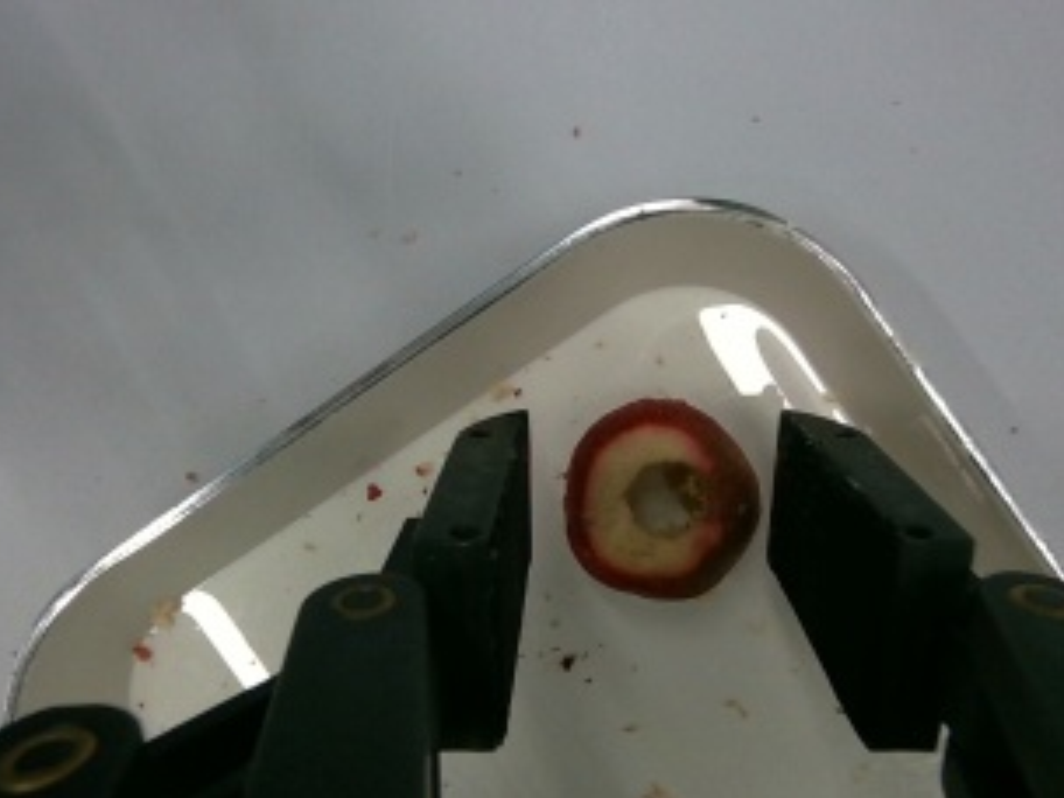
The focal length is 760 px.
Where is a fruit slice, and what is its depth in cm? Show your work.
Position in the image: (663, 481)
Opposite edges: (661, 400), (661, 596)
Span in the image = 596 - 400 = 196 px
Real span ≈ 2.8 cm
Distance = focal length * real span / span in the image = 760 * 2.8 / 196 = 10.9 cm
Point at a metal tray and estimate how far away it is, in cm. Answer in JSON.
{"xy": [684, 740], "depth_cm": 12.1}
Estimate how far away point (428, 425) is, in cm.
12.9
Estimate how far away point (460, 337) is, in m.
0.116
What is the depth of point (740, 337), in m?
0.124
